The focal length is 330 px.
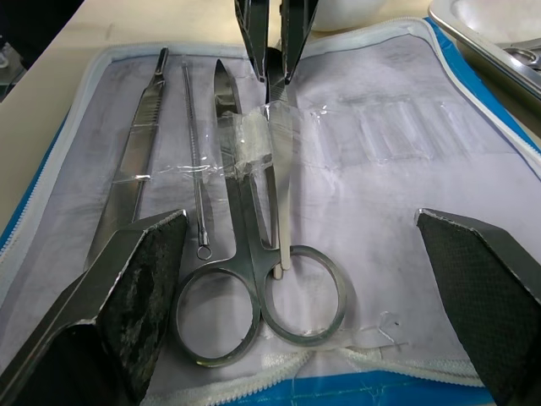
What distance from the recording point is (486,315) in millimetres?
67

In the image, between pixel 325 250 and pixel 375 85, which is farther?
pixel 375 85

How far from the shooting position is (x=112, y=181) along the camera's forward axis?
111 millimetres

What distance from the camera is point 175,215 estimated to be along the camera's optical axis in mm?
94

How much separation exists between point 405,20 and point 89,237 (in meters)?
0.182

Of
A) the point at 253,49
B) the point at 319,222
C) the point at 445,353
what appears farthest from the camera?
the point at 253,49

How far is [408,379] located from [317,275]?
0.108 feet

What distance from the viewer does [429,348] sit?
8.0 cm

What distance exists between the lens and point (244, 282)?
0.090 meters

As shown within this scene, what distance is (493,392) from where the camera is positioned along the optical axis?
65 millimetres

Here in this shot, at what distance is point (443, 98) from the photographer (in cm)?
13.6

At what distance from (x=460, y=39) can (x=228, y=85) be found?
0.120 meters

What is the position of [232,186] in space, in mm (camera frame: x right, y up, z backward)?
(-13, 5, -109)

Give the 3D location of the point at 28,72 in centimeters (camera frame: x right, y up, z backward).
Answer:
(-12.2, 6.4, -16.5)

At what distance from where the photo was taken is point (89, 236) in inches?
3.85

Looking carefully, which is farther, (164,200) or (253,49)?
(253,49)

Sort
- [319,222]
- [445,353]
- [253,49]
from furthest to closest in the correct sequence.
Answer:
[253,49] → [319,222] → [445,353]

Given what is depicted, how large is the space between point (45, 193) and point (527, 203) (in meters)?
0.154

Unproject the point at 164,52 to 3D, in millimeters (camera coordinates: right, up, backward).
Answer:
(-53, 73, -163)

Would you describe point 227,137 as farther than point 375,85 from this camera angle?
No

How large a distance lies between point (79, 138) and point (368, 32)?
0.475 ft

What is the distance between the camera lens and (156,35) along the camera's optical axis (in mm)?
192

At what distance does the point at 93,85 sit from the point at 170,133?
59 mm
